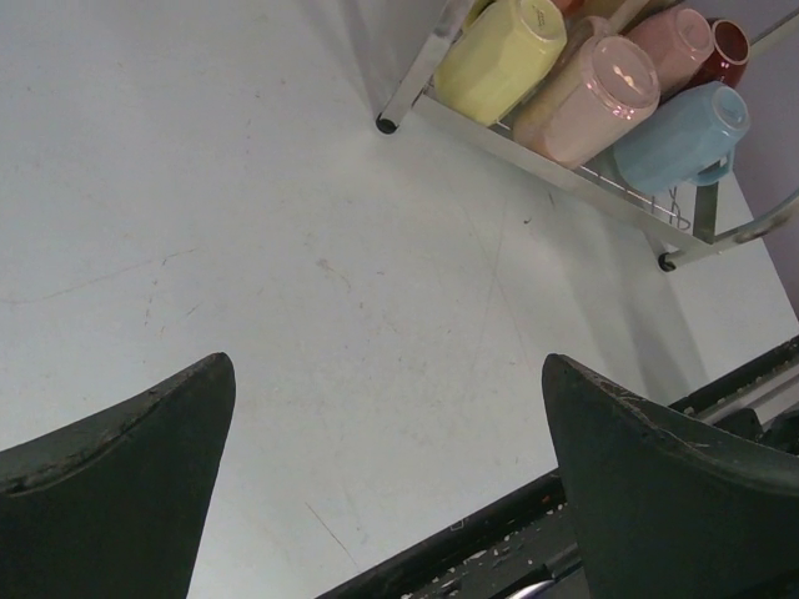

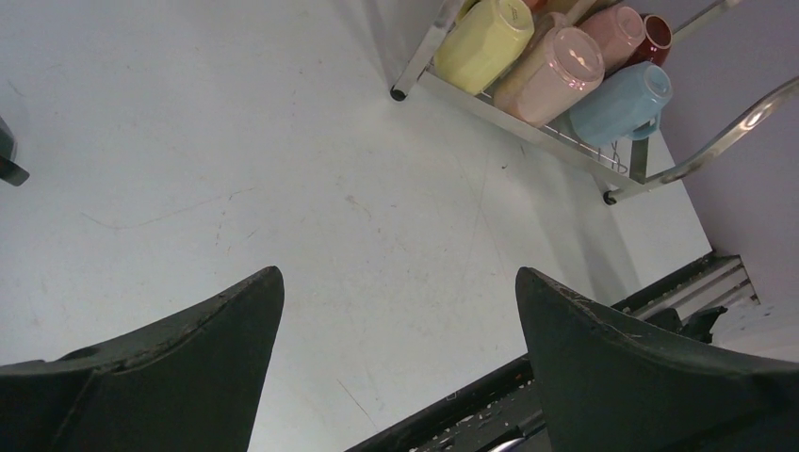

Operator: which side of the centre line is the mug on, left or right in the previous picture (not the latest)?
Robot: Right
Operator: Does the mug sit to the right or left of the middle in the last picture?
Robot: Right
